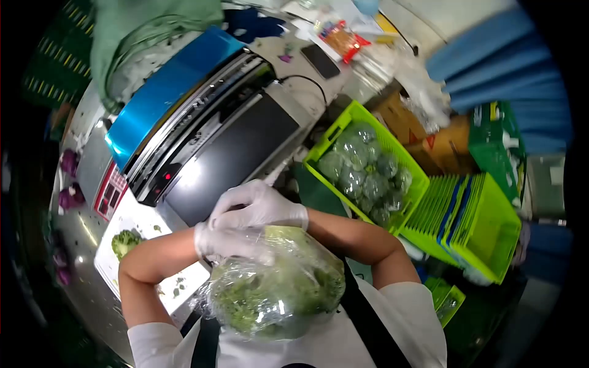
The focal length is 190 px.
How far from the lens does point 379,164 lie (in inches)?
35.37

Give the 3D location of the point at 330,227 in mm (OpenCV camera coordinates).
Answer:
(57, 64, 269)

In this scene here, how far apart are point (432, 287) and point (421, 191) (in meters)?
0.832

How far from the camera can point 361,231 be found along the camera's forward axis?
0.921 feet

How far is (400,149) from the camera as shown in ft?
2.837

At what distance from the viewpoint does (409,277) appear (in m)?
0.239

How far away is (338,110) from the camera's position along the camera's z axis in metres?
1.244

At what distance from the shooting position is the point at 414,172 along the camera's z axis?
2.780 ft

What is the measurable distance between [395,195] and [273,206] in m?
0.814

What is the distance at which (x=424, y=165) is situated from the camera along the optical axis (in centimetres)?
107.3

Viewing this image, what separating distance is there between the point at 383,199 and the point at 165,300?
1052mm

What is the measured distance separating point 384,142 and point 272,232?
0.867m

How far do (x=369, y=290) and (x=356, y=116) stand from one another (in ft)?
2.600

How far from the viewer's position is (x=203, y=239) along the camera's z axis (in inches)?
9.00

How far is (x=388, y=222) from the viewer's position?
0.842m

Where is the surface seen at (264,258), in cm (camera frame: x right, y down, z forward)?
(-2.9, 7.7, 18.4)

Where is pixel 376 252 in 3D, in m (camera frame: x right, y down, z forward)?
(0.140, 0.112, 0.275)
